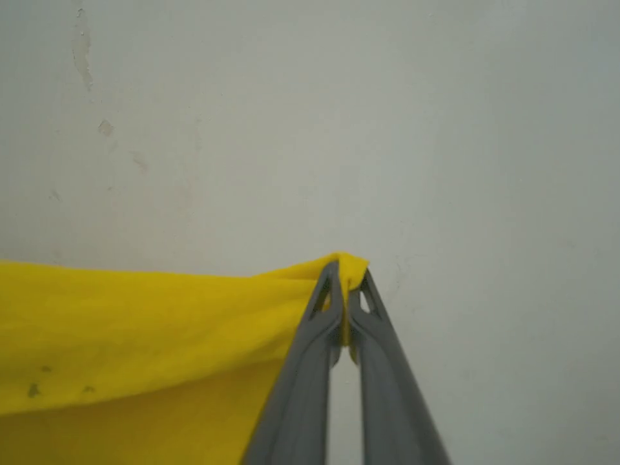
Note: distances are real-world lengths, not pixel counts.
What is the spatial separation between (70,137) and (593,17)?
56.1 centimetres

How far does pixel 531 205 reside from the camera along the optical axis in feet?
1.03

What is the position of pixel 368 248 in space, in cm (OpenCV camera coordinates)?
(6.0, 1.7, 32.5)

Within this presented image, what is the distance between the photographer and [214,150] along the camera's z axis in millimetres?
326

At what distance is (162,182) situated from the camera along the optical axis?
337 millimetres

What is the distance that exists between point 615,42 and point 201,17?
0.43m

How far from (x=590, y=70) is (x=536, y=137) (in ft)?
0.31

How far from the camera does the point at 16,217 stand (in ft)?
1.19

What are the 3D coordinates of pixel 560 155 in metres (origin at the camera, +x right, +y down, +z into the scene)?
(0.267, -0.083, 0.307)

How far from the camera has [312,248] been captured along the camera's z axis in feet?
1.09

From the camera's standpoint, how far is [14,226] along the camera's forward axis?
36.6cm

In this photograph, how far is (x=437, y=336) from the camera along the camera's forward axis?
1.085ft

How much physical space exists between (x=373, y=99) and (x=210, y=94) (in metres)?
0.16

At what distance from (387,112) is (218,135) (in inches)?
6.66

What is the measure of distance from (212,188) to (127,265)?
0.12m

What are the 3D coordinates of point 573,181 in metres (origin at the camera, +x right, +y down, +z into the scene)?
(0.283, -0.055, 0.308)

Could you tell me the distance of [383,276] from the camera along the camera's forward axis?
0.33 meters

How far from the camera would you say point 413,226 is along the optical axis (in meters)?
0.32
